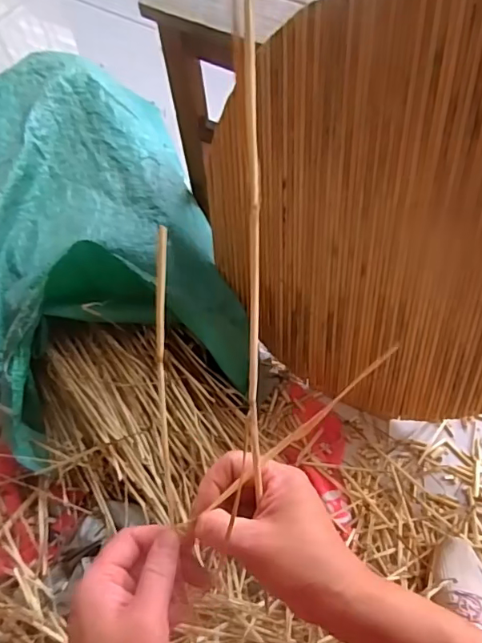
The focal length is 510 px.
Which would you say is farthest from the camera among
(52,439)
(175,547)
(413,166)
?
(52,439)

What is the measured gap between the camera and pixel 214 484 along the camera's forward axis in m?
0.322

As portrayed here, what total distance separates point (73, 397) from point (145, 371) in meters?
0.119

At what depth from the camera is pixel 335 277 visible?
773 millimetres

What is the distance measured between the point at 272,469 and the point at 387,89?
48.9cm

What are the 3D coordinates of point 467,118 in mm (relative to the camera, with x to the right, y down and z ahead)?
(252, -219, 588)

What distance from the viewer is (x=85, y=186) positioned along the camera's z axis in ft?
3.331

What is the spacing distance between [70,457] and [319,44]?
0.641 metres

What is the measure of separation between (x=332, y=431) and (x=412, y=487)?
162 mm

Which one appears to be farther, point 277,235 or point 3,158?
point 3,158

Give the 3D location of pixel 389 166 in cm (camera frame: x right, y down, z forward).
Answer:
(18.6, -18.6, 65.8)

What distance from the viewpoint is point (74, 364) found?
84.6 cm

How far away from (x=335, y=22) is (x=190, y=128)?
0.323 meters

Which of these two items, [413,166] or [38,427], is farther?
[38,427]

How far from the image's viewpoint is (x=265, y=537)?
278 mm

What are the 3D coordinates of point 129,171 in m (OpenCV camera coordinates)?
(-0.192, -0.254, 1.001)

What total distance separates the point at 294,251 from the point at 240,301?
0.130 metres

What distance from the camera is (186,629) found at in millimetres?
617

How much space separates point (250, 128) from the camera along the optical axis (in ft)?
2.384

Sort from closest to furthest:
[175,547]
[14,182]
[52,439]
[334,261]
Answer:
[175,547] < [334,261] < [52,439] < [14,182]

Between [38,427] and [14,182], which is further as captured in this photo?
[14,182]

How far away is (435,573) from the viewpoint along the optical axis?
669mm

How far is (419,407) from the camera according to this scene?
0.816 meters
